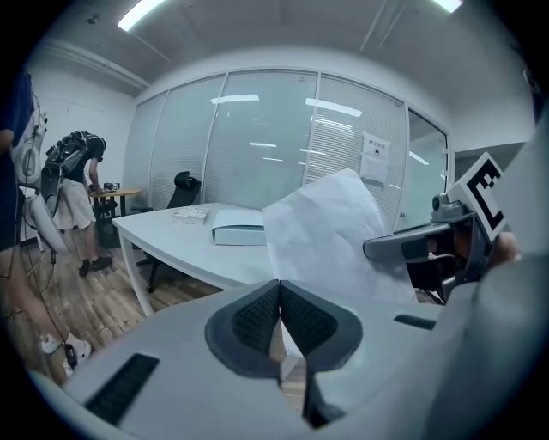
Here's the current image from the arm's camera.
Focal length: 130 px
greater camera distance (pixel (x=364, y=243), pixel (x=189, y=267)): Pixel (x=189, y=267)
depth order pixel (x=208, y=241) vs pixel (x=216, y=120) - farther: Pixel (x=216, y=120)
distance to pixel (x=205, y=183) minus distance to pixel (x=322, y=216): 1127 millimeters
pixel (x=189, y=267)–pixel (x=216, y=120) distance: 1575 millimeters
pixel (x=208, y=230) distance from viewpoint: 544 millimeters
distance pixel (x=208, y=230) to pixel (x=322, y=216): 513 millimeters
